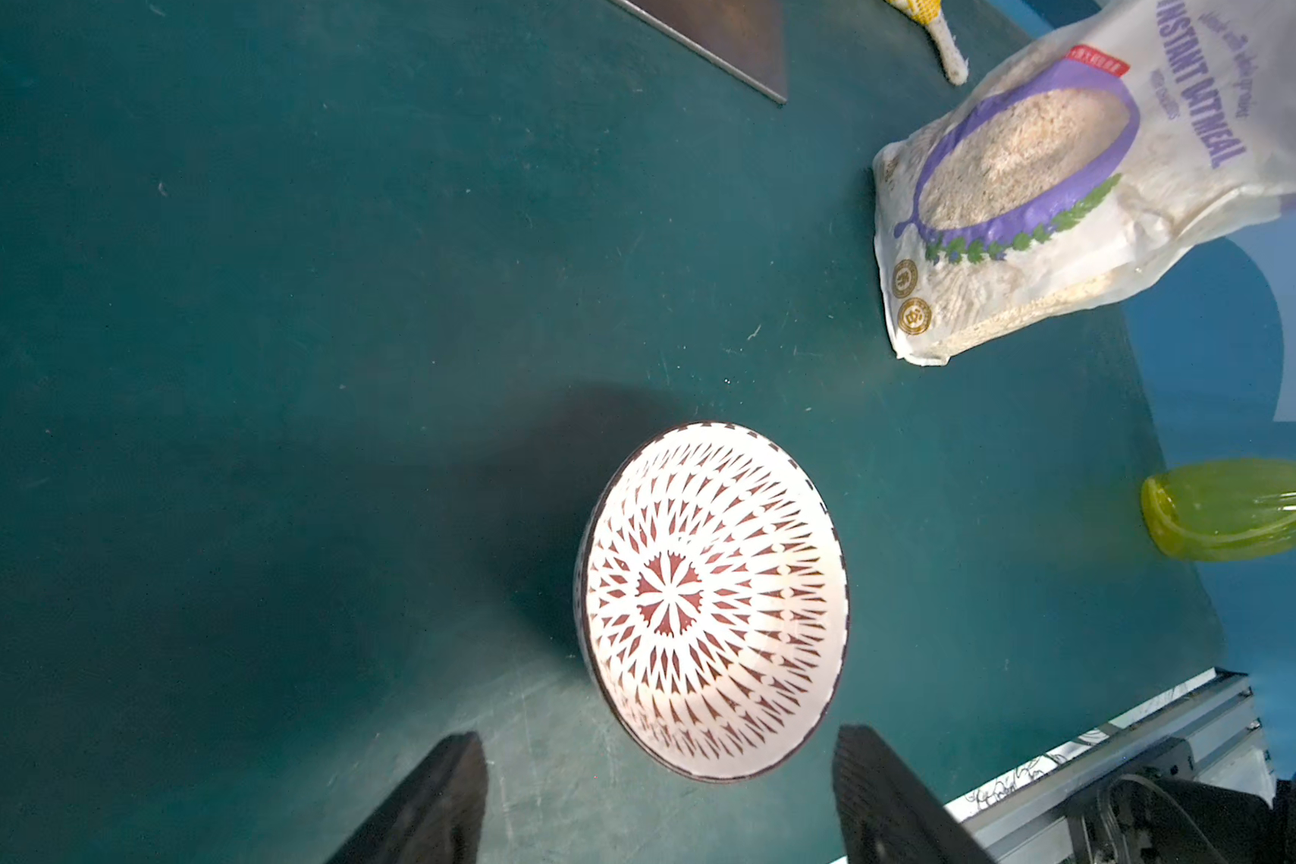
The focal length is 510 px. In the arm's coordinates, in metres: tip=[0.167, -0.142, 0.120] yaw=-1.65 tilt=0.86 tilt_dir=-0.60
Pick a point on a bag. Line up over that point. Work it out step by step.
Bag: pixel (1188, 114)
Where the gripper would land: (512, 660)
Gap right in the image: about 0.260 m
Gap up in the image: about 0.225 m
Image right, in the arm's axes = (cos(yaw), sin(yaw)) = (cos(-1.65), sin(-1.65)) = (-0.079, -0.997)
Image up, in the arm's axes = (-sin(yaw), cos(yaw)) = (0.997, -0.079)
Move = gap right * image right + gap up * image up = 0.260 * (-0.079, -0.997) + 0.225 * (0.997, -0.079) = (0.204, -0.277) m
New position = tip + move = (0.167, -0.142) + (0.204, -0.277) = (0.371, -0.419) m
Distance to move = sqrt(0.204^2 + (-0.277)^2) = 0.344 m
Lined up before the move (within 0.02 m)? 0.344 >= 0.02, so no
